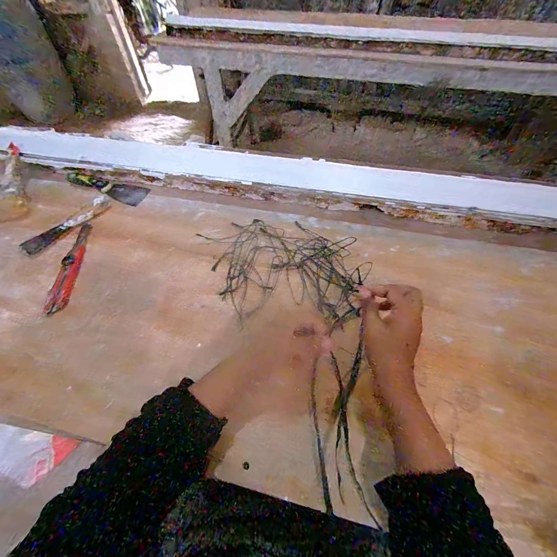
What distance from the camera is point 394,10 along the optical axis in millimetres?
1606

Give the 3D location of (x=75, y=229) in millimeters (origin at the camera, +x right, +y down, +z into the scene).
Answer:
(-391, -96, 540)

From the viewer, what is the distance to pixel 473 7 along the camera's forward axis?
153.5 cm

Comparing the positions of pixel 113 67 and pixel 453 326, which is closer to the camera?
pixel 453 326

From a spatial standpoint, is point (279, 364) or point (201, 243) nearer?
point (279, 364)

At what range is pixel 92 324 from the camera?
445mm

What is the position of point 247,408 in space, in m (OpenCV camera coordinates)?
(-0.040, 0.163, 0.380)

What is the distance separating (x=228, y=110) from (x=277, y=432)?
1405 mm

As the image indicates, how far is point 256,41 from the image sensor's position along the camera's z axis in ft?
3.71

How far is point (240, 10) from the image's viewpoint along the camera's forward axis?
1.63m

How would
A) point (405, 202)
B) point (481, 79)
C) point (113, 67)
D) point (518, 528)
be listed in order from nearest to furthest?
point (518, 528) → point (405, 202) → point (481, 79) → point (113, 67)

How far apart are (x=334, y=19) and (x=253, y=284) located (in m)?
2.02

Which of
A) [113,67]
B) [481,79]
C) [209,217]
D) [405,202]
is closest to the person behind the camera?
[405,202]

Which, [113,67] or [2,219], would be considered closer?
[2,219]

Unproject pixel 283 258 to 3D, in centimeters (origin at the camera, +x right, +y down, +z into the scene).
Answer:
(0.8, -3.7, 51.1)

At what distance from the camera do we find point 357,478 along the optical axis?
34.1cm

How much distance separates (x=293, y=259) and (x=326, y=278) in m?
0.07

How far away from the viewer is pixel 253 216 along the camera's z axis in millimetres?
573

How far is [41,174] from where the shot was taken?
2.021 ft

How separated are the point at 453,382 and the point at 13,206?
2.837ft

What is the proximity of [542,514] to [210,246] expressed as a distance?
0.54 metres

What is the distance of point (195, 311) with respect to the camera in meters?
0.46

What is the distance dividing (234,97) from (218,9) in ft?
2.48
